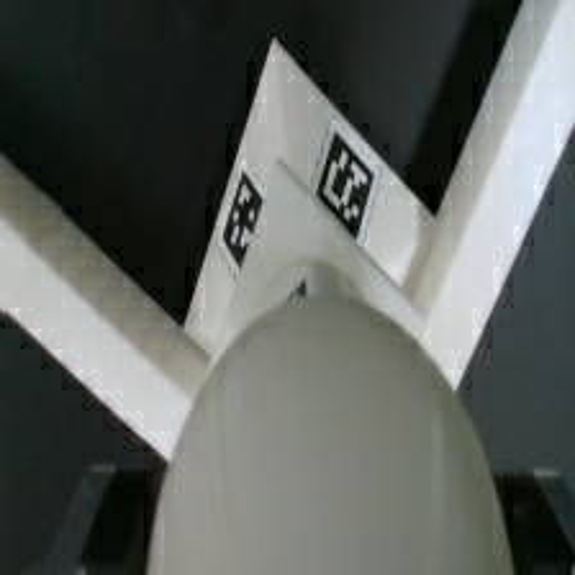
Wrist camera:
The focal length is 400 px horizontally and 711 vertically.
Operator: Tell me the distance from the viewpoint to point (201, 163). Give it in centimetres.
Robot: 18.5 cm
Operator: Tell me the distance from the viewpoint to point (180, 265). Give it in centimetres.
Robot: 19.3 cm
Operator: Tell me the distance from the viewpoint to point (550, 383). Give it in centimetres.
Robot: 19.8 cm
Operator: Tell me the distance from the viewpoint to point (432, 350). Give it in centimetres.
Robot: 16.5 cm
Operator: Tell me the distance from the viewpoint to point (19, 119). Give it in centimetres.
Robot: 18.4 cm
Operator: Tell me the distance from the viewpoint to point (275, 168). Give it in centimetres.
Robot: 12.4 cm
